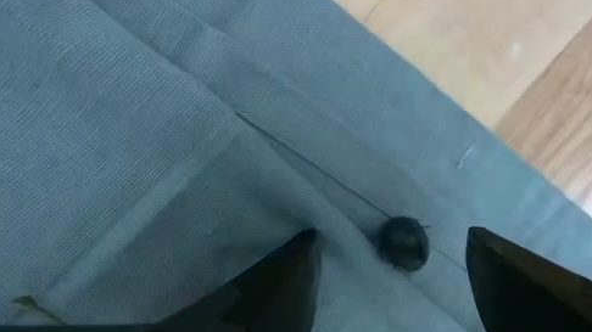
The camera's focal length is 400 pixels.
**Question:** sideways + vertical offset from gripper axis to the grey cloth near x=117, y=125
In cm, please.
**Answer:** left 6.4; up 3.6

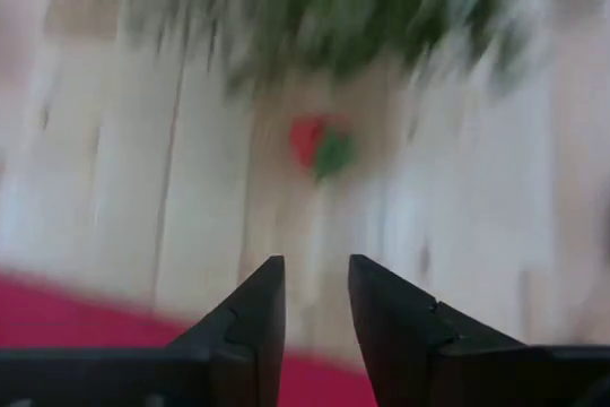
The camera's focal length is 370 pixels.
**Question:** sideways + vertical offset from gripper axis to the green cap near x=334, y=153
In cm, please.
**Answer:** right 1.9; up 1.0

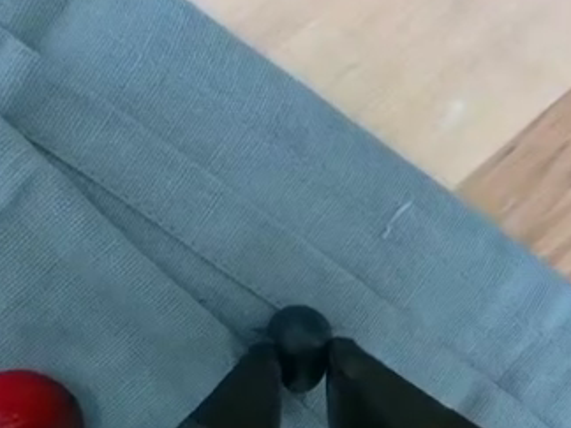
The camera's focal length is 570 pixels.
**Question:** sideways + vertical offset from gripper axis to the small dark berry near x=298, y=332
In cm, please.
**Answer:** left 0.1; up 0.9

